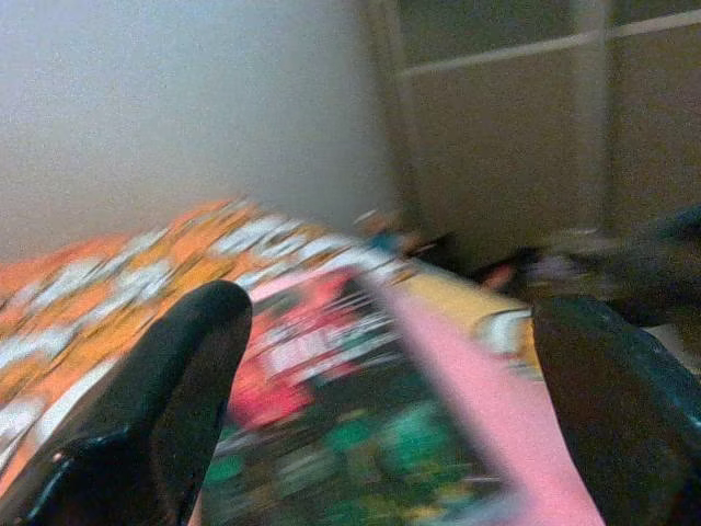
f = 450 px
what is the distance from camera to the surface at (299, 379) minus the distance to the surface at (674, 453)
~21.4 cm
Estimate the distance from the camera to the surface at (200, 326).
~7.8 cm
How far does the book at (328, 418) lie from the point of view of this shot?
~24.7 cm
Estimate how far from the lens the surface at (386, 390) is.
~25.3 cm
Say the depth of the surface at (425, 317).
~32.7 cm
